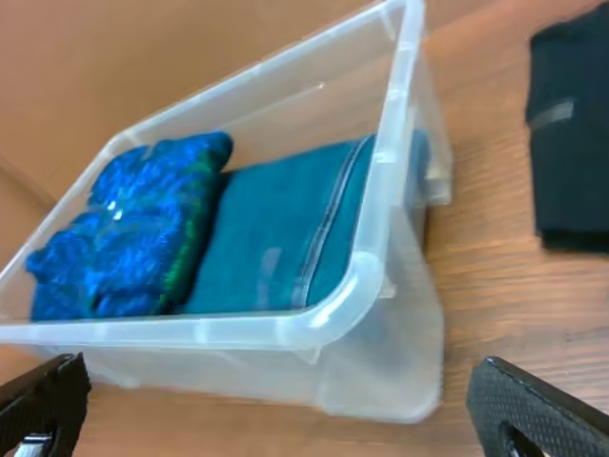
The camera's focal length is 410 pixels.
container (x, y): (193, 333)
